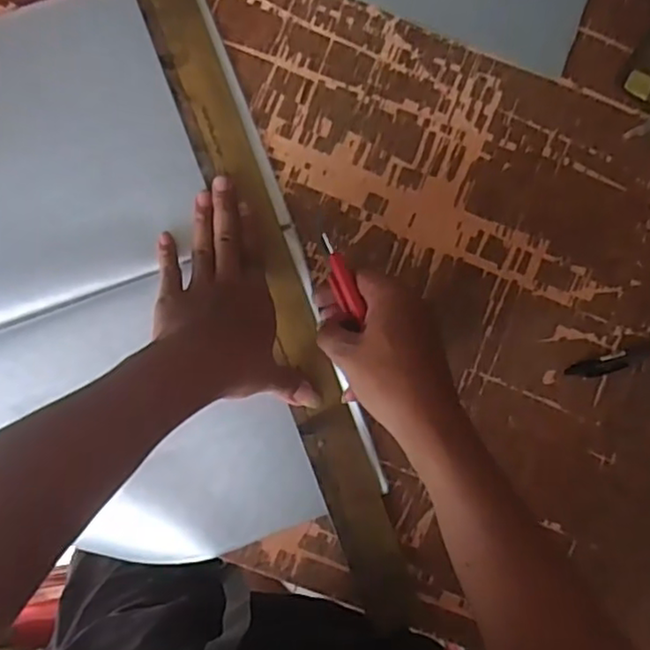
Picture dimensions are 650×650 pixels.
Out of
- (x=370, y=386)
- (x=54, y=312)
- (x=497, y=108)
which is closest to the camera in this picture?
(x=370, y=386)

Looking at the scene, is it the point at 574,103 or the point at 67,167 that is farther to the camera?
the point at 574,103

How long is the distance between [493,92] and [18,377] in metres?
0.453

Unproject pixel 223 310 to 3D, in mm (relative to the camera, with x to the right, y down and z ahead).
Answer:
(-71, -10, 455)

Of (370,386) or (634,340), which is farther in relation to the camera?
(634,340)

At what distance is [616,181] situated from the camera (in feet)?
1.867

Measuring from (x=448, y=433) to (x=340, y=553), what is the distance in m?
0.185

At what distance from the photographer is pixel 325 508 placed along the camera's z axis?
0.523 metres

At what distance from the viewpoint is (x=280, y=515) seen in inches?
20.47

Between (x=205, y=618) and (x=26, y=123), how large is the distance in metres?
0.422

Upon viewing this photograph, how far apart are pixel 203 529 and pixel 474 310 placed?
0.941ft

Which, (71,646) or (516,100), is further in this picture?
(516,100)

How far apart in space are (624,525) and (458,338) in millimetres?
215

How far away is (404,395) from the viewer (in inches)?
16.03

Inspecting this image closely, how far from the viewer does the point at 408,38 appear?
0.565 meters

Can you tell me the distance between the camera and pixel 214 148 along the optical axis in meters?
0.537

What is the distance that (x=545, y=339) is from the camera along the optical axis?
55.4 centimetres

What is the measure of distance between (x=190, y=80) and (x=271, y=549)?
387 mm

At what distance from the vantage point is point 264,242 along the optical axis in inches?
20.89

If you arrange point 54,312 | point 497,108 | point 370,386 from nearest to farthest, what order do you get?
point 370,386, point 54,312, point 497,108

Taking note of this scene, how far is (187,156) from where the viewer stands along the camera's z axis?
21.05 inches

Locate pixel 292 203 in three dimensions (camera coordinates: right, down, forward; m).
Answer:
(-0.027, -0.100, 0.542)

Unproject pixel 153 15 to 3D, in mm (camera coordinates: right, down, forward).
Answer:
(-140, -251, 541)
